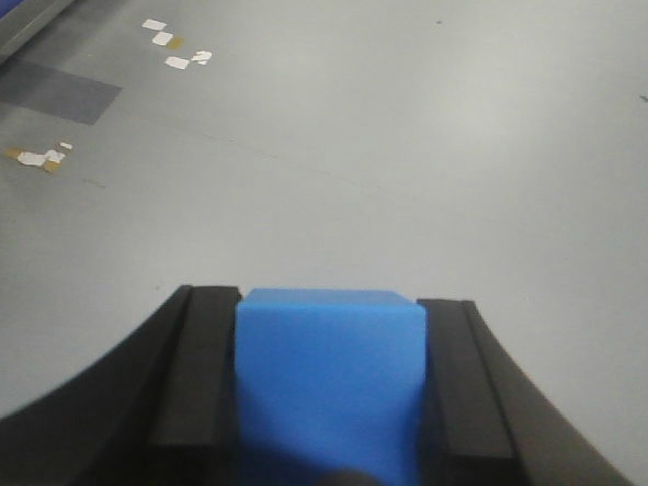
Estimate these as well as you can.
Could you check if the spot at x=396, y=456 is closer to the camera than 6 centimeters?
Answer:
no
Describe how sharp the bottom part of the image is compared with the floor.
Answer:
The bottom part looks softer and blurrier than the floor.
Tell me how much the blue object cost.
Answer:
I can't tell what it cost from the photo.
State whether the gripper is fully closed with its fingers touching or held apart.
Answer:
Held apart, around an object.
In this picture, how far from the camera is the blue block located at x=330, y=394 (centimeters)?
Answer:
Approximately 9.3 centimeters.
